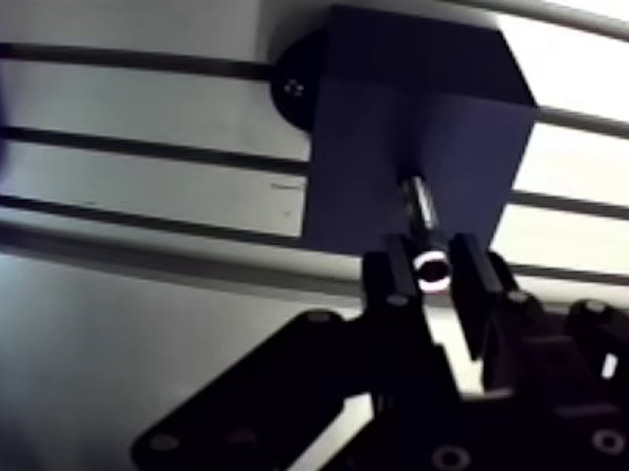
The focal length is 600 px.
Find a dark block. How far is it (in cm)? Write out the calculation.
Location: (425, 95)
Opposite edges: (315, 126), (522, 154)
Apparent size = √((522 - 315)² + (154 - 126)²) = 209 px
True size ≈ 7.2 cm
Depth = focal length × true size / apparent size = 600 × 7.2 / 209 = 20.7 cm
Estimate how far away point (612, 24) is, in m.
0.243
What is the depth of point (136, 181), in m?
0.308
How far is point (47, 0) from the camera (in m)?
0.246
